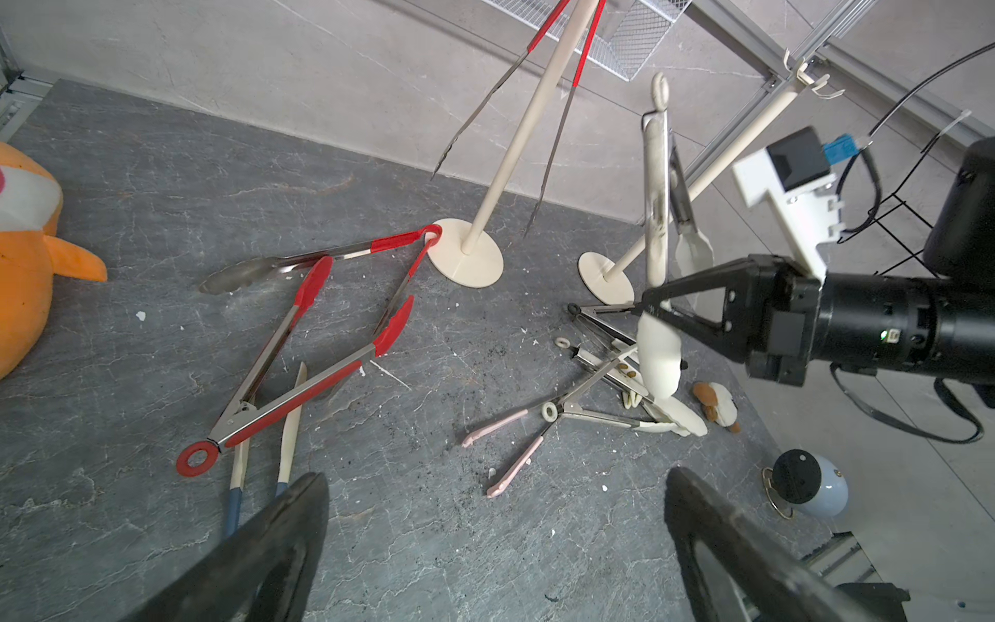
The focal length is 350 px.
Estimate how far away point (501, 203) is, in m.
0.711
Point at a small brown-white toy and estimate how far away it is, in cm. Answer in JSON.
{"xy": [715, 403], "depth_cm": 60.0}
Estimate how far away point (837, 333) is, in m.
0.218
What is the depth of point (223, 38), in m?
0.463
